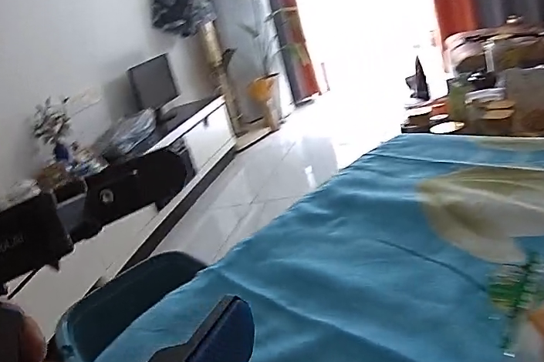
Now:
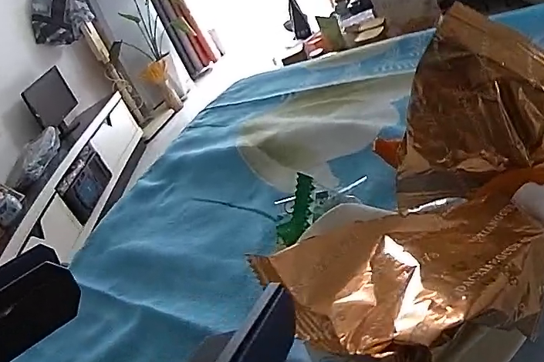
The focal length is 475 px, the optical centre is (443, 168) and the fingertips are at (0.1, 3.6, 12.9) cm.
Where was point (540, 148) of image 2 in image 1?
out of view
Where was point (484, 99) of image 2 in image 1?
out of view
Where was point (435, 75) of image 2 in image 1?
out of view
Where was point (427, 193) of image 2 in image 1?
out of view
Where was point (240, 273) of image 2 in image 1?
[434, 316]
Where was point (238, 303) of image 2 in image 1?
[433, 339]
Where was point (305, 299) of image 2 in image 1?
out of view
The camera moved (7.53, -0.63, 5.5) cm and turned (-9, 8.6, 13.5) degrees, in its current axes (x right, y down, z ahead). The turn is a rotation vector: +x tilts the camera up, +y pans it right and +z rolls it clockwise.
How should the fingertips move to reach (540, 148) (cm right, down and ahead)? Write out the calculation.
Same point in image 1: out of view, so can't triangulate
Depth by eye ~ 19.7 cm
Right of the camera = (x - centre x) * depth / focal length = (540 - 443) * 19.7 / 475 = 4.0 cm
Down from the camera = (y - centre y) * depth / focal length = (148 - 168) * 19.7 / 475 = -0.8 cm
From the fingertips = (right, down, depth) - fingertips = (4.0, -0.8, 19.7) - (0.1, 3.6, 12.9) = (3.9, -4.4, 6.8) cm
Between the fingers? no
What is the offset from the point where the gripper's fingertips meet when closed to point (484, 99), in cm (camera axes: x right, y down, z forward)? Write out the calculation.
Same point in image 1: out of view, so can't triangulate
Depth by eye ~ 18.6 cm
Right of the camera = (x - centre x) * depth / focal length = (484 - 443) * 18.6 / 475 = 1.6 cm
Down from the camera = (y - centre y) * depth / focal length = (99 - 168) * 18.6 / 475 = -2.7 cm
From the fingertips = (right, down, depth) - fingertips = (1.6, -2.7, 18.6) - (0.1, 3.6, 12.9) = (1.5, -6.3, 5.7) cm
Between the fingers? no
